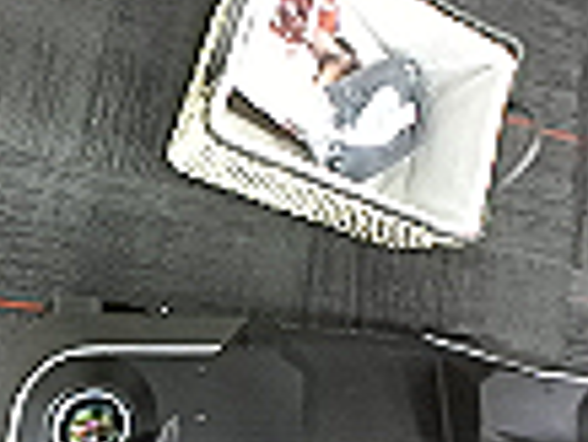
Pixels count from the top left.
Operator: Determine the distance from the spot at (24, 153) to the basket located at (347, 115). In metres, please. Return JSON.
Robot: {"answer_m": 0.412}
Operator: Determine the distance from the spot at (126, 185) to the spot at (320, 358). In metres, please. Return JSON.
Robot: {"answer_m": 0.342}
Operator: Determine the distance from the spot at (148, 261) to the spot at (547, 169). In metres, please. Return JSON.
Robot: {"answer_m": 0.755}
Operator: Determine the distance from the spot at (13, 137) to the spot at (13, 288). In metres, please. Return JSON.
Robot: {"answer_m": 0.189}
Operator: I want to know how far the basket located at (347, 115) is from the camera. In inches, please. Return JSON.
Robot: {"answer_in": 25.0}
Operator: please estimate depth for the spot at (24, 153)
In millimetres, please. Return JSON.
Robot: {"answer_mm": 575}
